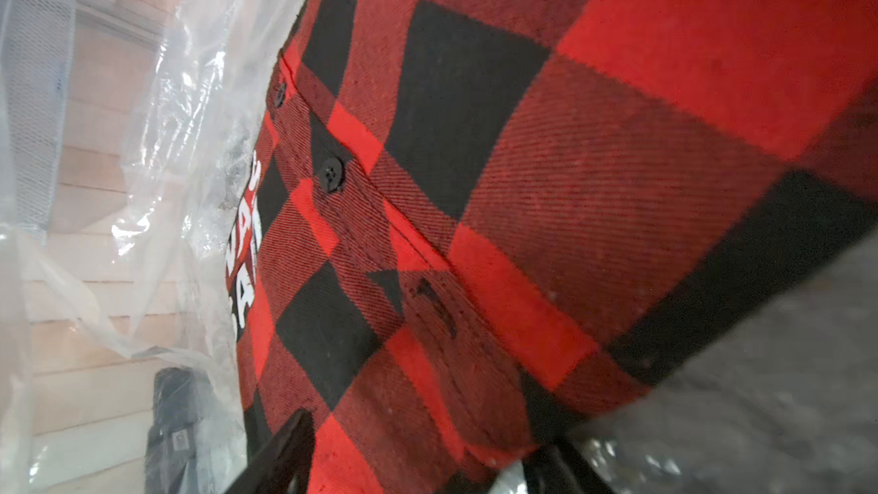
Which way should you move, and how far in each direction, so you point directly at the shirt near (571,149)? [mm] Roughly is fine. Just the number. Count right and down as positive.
(+28, -74)
